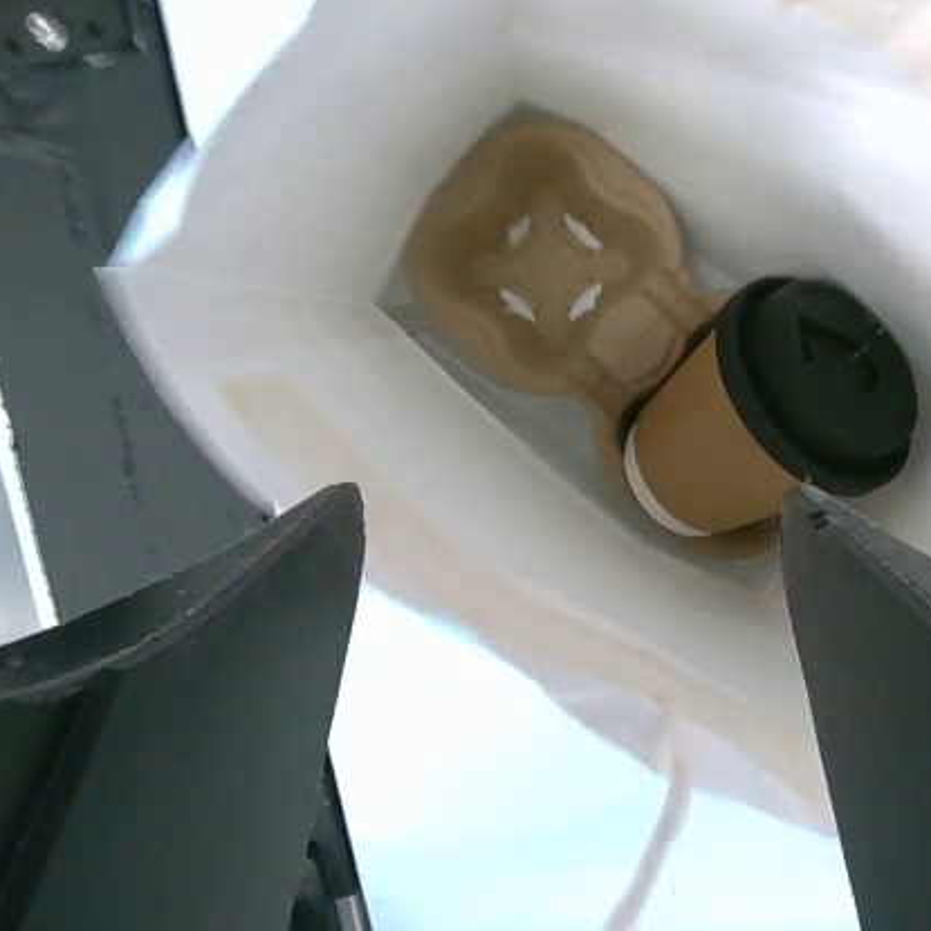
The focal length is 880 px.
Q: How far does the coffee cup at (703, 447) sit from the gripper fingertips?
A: 20.0 centimeters, roughly.
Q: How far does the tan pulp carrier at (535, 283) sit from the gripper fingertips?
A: 27.0 centimeters, roughly.
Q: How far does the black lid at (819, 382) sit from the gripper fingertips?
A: 19.6 centimeters, roughly.
